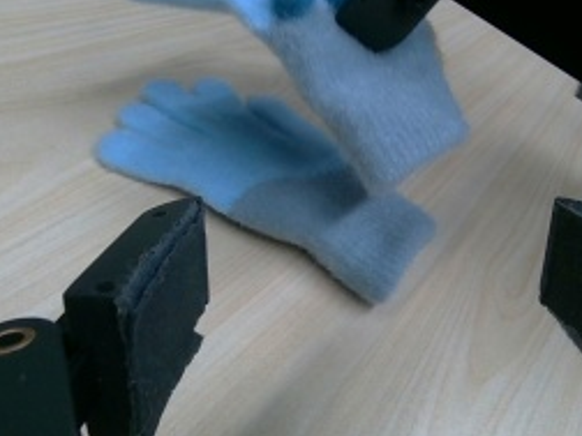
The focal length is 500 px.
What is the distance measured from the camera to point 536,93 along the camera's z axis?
0.371 metres

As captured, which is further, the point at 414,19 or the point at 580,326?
the point at 414,19

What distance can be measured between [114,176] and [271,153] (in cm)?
6.2

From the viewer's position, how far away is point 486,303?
20.4cm

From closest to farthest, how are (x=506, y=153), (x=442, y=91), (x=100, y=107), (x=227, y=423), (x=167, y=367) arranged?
(x=167, y=367) → (x=227, y=423) → (x=442, y=91) → (x=100, y=107) → (x=506, y=153)

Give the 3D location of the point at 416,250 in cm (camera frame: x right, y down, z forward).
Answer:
(4.9, 1.2, 19.2)

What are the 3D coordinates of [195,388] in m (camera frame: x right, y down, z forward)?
(-0.027, 0.049, 0.148)

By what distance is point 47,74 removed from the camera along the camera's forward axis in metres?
0.216

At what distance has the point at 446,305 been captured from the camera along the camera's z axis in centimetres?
19.7

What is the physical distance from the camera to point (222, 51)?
0.269 m

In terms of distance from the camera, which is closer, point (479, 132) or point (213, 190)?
point (213, 190)

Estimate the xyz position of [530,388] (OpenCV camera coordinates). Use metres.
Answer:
(0.089, 0.064, 0.182)

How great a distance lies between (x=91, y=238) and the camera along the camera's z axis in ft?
0.560

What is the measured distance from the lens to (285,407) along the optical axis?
15.2cm

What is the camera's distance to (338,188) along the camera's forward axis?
201 millimetres

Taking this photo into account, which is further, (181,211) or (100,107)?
(100,107)

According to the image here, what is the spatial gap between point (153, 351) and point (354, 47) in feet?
0.387

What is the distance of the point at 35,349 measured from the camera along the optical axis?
65 millimetres

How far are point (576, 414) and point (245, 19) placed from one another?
18.1cm

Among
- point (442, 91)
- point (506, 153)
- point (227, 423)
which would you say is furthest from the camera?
point (506, 153)

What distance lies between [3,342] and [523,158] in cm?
29.6

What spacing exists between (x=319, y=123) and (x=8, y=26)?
14.6 cm

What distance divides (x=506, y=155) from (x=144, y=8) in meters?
0.224
